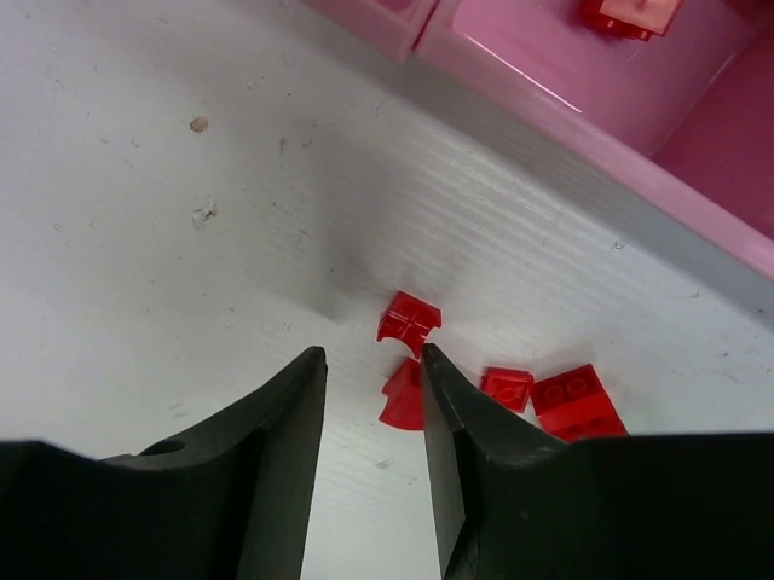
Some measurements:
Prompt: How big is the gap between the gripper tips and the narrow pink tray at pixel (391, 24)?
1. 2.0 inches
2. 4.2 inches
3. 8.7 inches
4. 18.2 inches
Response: 2

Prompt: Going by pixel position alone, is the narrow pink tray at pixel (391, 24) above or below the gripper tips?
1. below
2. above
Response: 2

